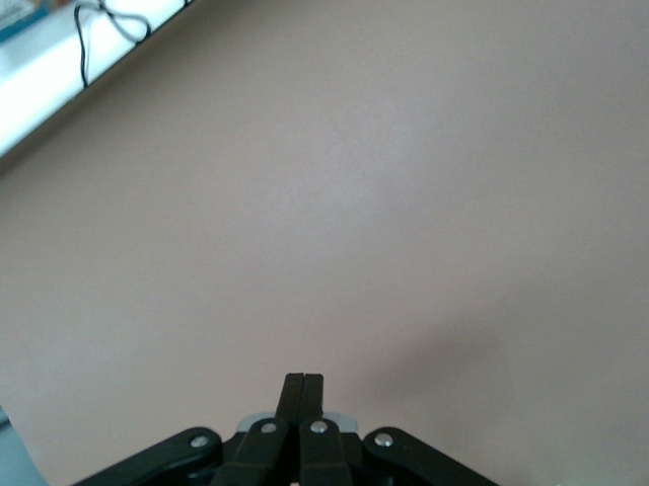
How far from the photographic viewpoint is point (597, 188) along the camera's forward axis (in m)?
0.519

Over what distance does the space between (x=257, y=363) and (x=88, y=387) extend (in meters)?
0.281

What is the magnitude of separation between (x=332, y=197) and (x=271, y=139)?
0.125m

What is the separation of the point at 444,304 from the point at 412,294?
0.047 meters

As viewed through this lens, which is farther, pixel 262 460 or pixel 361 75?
pixel 361 75

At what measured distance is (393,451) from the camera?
105mm

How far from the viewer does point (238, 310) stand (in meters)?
0.588

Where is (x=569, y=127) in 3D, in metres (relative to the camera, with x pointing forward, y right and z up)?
(0.514, 0.319, 0.159)

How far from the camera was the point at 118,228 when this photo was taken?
0.606 m

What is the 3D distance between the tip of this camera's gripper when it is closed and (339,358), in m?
0.423

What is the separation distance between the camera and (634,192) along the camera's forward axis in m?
0.517

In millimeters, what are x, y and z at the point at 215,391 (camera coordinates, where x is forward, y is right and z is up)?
(604, -173, -222)

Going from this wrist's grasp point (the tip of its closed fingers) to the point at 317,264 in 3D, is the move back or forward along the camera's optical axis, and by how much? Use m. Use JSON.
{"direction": "forward", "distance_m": 0.403}

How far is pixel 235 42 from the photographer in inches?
22.35

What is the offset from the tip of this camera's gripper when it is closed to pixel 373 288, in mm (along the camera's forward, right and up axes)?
(395, 76, 4)

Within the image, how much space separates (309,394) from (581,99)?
1.827 ft

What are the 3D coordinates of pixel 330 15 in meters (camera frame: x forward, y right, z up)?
(0.545, 0.003, 0.324)

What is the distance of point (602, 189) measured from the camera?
0.519m

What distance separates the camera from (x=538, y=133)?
0.518 m

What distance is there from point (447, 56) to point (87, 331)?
2.215ft

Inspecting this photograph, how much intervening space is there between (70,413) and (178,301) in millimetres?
265

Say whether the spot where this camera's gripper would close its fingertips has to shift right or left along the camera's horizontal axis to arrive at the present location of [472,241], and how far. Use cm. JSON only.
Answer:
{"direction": "right", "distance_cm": 20.8}

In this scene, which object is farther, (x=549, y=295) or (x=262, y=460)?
(x=549, y=295)

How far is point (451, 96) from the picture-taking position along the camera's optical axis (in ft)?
1.733
